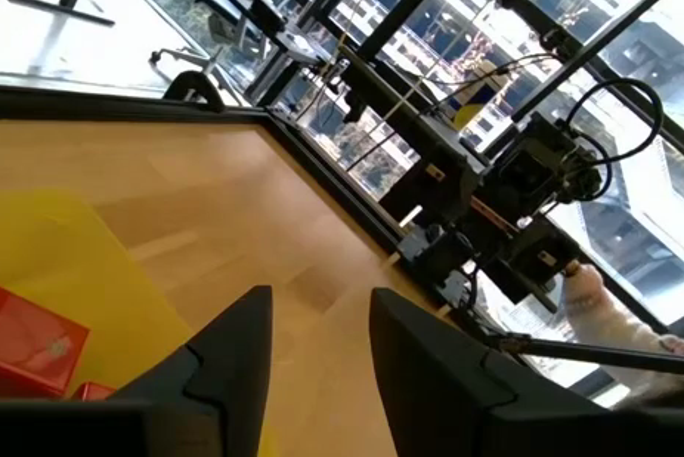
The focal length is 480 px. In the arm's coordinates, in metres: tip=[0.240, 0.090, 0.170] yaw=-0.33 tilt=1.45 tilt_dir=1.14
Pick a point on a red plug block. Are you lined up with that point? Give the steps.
Red plug block: pixel (12, 351)
Spot straight below the gripper: below the image
Gap right in the image ~ -0.047 m
Gap up in the image ~ 0.080 m
Image right, in the arm's axes = (cos(yaw), sin(yaw)) = (cos(-0.33), sin(-0.33)) = (0.946, -0.324)
Image up, in the arm's axes = (-sin(yaw), cos(yaw)) = (0.324, 0.946)
Move = gap right * image right + gap up * image up = -0.047 * (0.946, -0.324) + 0.080 * (0.324, 0.946) = (-0.019, 0.091) m
New position = tip + move = (0.240, 0.090) + (-0.019, 0.091) = (0.221, 0.181) m
Distance to move = sqrt((-0.019)**2 + 0.091**2) = 0.093 m
Lined up (within 0.02 m)? 0.093 >= 0.02, so no
